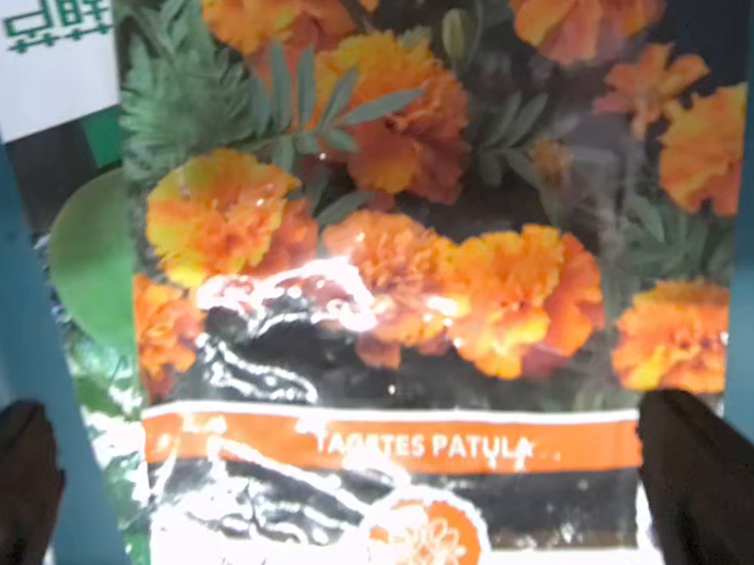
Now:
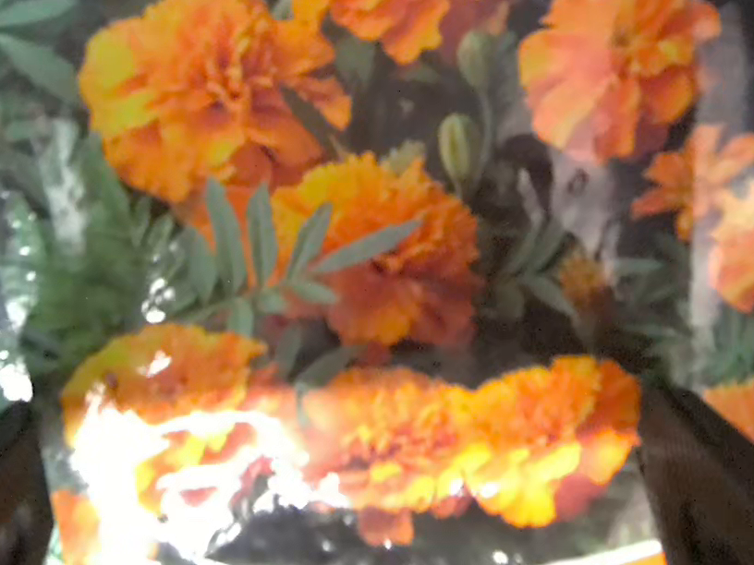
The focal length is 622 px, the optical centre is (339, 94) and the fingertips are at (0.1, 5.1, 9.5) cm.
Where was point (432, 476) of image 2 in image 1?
[420, 317]
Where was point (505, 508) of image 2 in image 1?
[479, 357]
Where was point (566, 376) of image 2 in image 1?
[534, 245]
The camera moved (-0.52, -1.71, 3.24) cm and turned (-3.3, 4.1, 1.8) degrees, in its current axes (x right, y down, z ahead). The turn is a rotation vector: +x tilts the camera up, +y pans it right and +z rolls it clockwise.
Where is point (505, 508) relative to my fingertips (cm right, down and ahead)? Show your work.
In image 1: (479, 357)
Lens distortion: small
Without the rotation = (479, 357) rotated by (3.3, -4.1, -1.8) degrees = (438, 309)
Parallax in y = 309 - 508 = -199 px
Pixels from centre = 309 - 94 = 215 px
Depth = (focal length * move down - pixels from centre * move ahead) / parallax = (622 * (-1.71) - 215 * 3.24) / (-199) = (-1063.62 - 696.6) / (-199) = -1760.22 / (-199) = 8.8 cm
Right of the camera ≈ 2.4 cm
Down from the camera ≈ 5.5 cm
Offset = (right, down, depth) - fingertips = (2.4, 5.5, 8.8) - (0.1, 5.1, 9.5) = (2.3, 0.4, -0.7) cm
Is that point where the fingertips would close? maybe
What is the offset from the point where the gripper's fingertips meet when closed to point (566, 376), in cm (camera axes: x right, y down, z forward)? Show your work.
In image 1: (534, 245)
Lens distortion: small
Without the rotation = (534, 245) rotated by (3.3, -4.1, -1.8) degrees = (488, 200)
Parallax in y = 200 - 376 = -176 px
Pixels from centre = 200 - 94 = 106 px
Depth = (focal length * move down - pixels from centre * move ahead) / parallax = (622 * (-1.71) - 106 * 3.24) / (-176) = (-1063.62 - 343.44) / (-176) = -1407.06 / (-176) = 8.0 cm
Right of the camera ≈ 2.9 cm
Down from the camera ≈ 3.4 cm
Offset = (right, down, depth) - fingertips = (2.9, 3.4, 8.0) - (0.1, 5.1, 9.5) = (2.8, -1.7, -1.5) cm
Is that point where the fingertips would close? no
